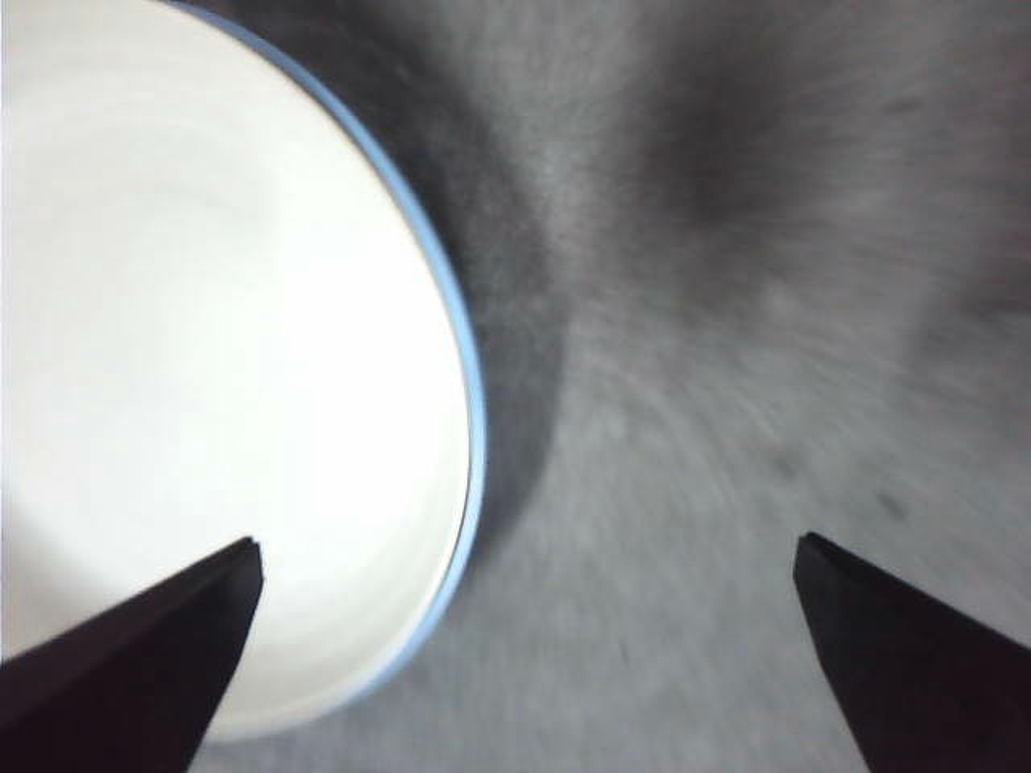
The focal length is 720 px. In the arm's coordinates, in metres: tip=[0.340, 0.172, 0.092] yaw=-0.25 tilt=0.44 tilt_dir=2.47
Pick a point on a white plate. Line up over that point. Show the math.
White plate: at (237, 338)
Spot straight below the gripper: (633, 459)
Gap right in the image ≈ -0.109 m
Gap up in the image ≈ 0.025 m
Image right, in the arm's axes = (cos(yaw), sin(yaw)) = (cos(-0.25), sin(-0.25)) = (0.969, -0.247)
Image up, in the arm's axes = (-sin(yaw), cos(yaw)) = (0.247, 0.969)
Move = gap right * image right + gap up * image up = -0.109 * (0.969, -0.247) + 0.025 * (0.247, 0.969) = (-0.099, 0.051) m
Target = tip + move = (0.340, 0.172) + (-0.099, 0.051) = (0.241, 0.223) m
Distance to move = sqrt((-0.099)^2 + 0.051^2) = 0.111 m
Already lined up (within 0.02 m)? 0.111 >= 0.02, so no
